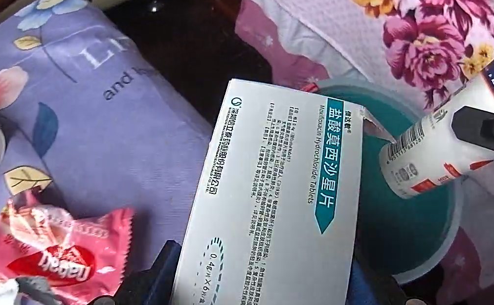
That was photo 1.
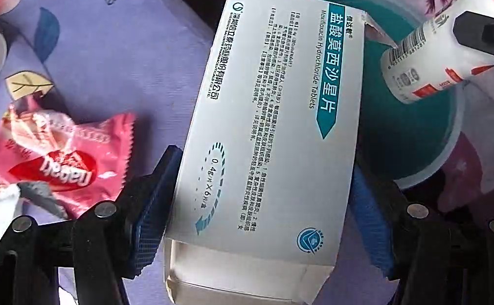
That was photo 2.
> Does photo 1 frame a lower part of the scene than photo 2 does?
no
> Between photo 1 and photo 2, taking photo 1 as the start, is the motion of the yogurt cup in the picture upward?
yes
